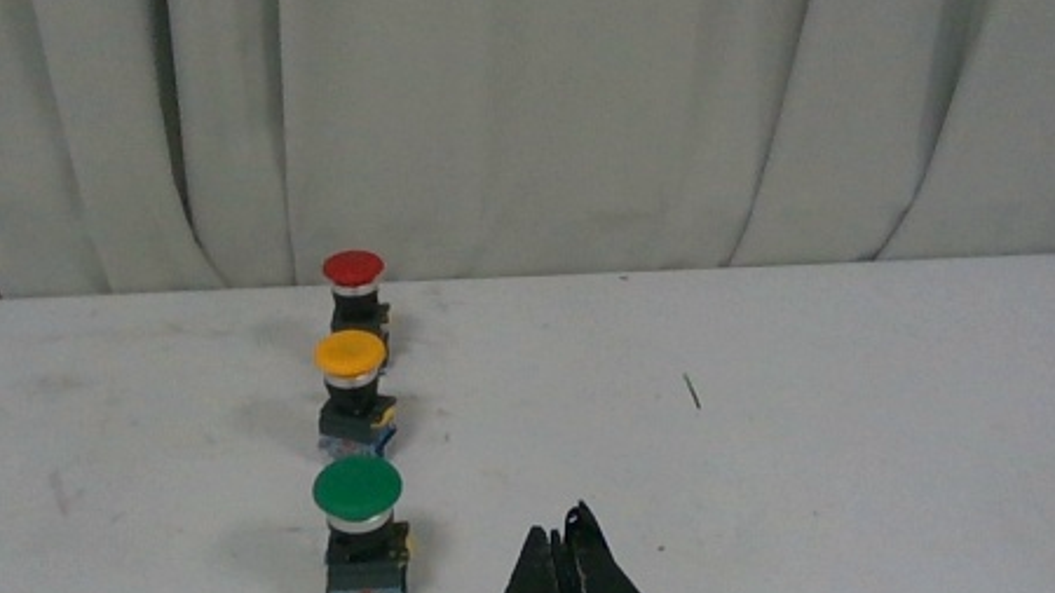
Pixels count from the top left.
The distance from the round yellow-orange cap @ (348, 352) to the red-capped button @ (355, 266) is 0.11 meters.
To fit around the green button @ (359, 488), the fingers should spread 0.04 meters.
For the round yellow-orange cap versus the red-capped button @ (355, 266), closer to the camera is the round yellow-orange cap.
The depth of the green button @ (359, 488) is 0.40 meters.
